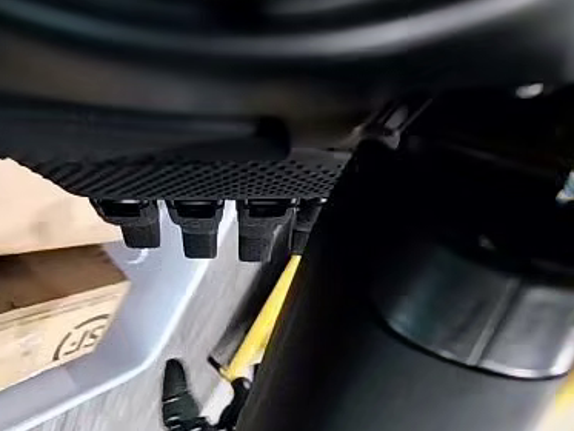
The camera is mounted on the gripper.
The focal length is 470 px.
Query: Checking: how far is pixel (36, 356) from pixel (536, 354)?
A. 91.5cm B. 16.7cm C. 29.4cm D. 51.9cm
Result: D.
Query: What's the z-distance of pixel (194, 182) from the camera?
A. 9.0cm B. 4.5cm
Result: A.
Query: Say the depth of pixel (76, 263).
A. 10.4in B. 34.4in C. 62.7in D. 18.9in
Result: D.
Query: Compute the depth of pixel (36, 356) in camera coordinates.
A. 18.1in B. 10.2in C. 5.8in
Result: A.
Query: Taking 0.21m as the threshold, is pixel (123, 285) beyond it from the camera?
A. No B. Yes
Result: B.
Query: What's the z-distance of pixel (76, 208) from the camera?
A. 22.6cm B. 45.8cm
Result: B.
